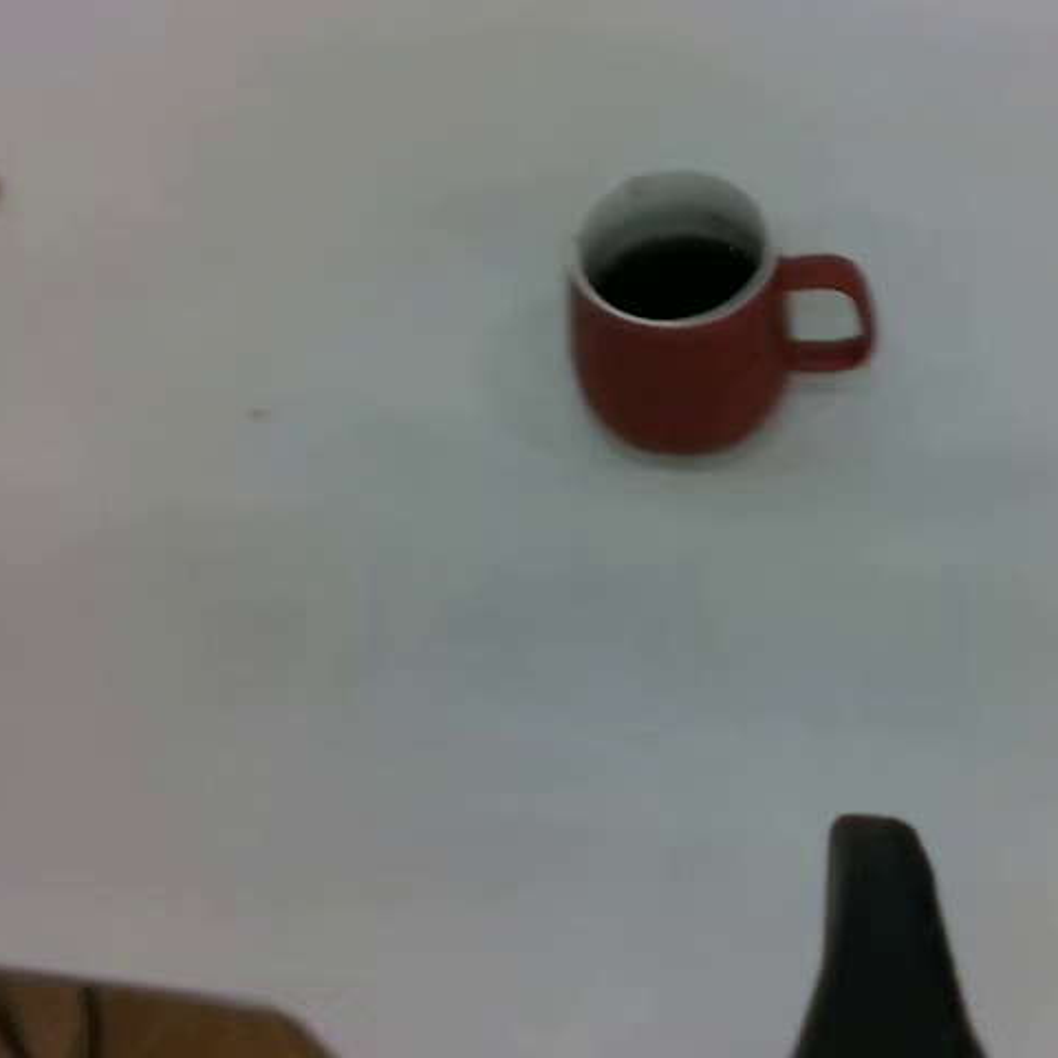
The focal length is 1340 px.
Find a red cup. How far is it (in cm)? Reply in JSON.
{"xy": [682, 342], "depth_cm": 49.7}
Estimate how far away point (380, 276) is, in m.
0.614
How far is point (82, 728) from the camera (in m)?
0.515
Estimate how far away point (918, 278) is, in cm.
60.1
